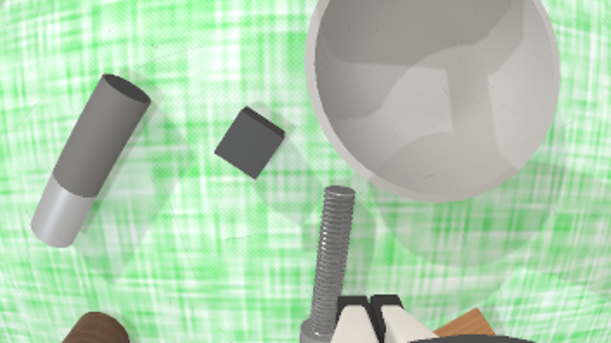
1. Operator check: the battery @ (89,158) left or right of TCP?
Left
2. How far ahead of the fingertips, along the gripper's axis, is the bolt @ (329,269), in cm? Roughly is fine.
Approximately 3 centimeters
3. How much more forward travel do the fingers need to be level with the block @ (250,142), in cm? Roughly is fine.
Approximately 2 centimeters
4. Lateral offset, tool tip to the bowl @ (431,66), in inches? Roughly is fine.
Right by 1 inch
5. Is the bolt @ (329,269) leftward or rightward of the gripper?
Left
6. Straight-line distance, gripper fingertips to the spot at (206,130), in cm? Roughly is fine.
Approximately 9 centimeters
